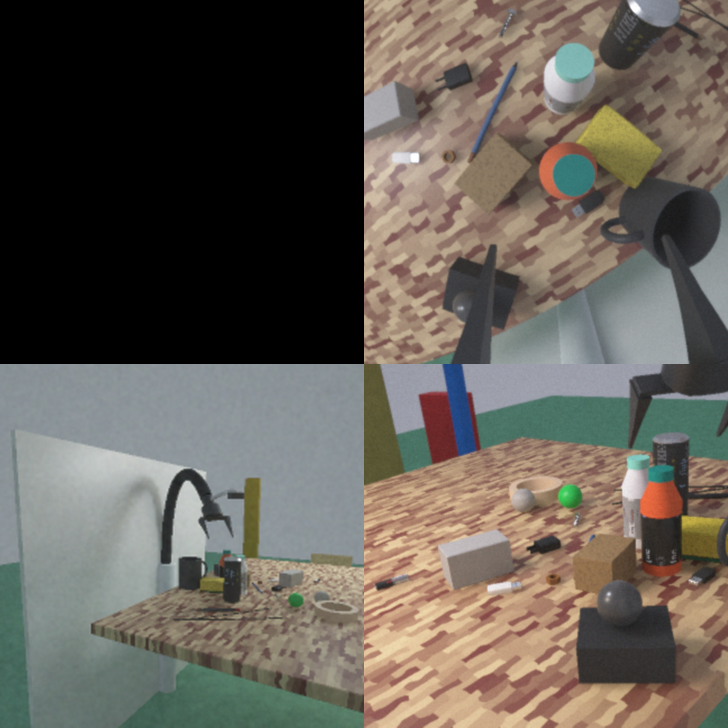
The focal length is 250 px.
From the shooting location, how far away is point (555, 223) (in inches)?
12.51

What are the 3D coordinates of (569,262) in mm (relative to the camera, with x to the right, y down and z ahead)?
(30, 108, 324)

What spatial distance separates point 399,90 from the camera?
255 mm

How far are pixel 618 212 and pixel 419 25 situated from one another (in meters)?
0.388

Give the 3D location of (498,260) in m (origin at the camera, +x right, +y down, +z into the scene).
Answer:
(-0.063, 0.106, 0.323)

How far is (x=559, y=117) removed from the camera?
30.3 centimetres

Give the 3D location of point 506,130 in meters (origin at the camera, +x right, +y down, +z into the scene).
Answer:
(-0.049, -0.064, 0.304)

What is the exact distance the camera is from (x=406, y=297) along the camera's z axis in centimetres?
33.2

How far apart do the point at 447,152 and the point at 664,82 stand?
303 mm

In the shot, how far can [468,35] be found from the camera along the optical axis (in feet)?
0.946

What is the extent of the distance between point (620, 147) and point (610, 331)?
47.6 cm

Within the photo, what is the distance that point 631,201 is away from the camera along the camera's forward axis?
27.7 cm

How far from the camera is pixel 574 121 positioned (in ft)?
0.995

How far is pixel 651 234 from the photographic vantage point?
0.700 feet

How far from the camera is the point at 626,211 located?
28.6cm
